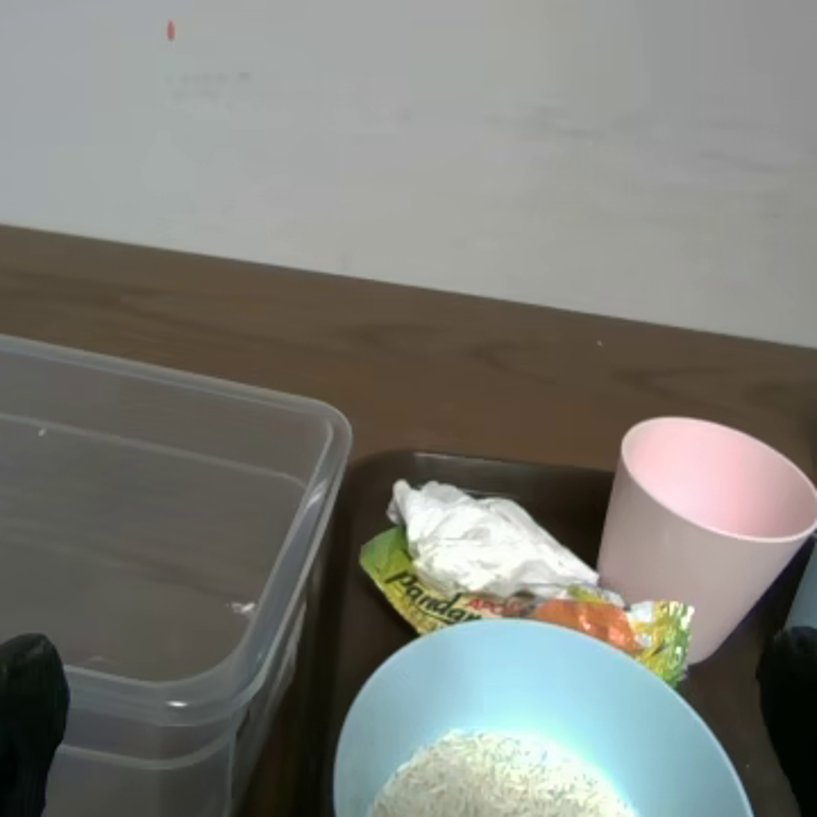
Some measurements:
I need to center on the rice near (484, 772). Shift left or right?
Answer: right
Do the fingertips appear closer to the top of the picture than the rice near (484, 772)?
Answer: yes
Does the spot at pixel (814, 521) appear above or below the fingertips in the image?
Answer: above
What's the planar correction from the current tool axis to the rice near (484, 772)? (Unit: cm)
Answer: 2.3 cm to the right, 14.1 cm down
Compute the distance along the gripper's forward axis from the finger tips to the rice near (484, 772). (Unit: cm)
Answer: around 9.3 cm
